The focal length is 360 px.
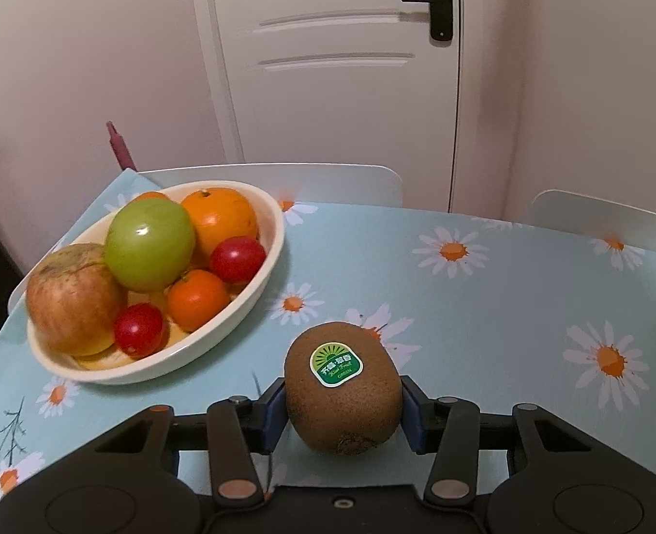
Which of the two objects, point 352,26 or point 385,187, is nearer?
point 385,187

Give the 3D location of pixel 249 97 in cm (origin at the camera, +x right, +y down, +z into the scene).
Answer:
(-27.8, -60.2, 116.1)

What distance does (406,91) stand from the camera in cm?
101.9

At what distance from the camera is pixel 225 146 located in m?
1.305

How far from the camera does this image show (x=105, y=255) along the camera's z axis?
0.180 metres

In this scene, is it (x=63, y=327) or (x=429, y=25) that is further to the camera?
(x=429, y=25)

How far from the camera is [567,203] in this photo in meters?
0.242

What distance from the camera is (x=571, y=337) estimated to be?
18.1cm

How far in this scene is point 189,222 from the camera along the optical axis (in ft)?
0.650

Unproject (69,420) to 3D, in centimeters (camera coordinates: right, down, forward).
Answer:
(-16.5, 9.0, 16.9)

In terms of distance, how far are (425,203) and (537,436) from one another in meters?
1.262

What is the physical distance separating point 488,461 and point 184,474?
145 millimetres

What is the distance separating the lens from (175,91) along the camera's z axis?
98.5 cm

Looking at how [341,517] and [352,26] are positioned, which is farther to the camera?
[352,26]

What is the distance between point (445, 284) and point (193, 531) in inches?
8.23

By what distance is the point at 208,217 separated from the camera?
0.224m

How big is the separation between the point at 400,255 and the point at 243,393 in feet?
0.463
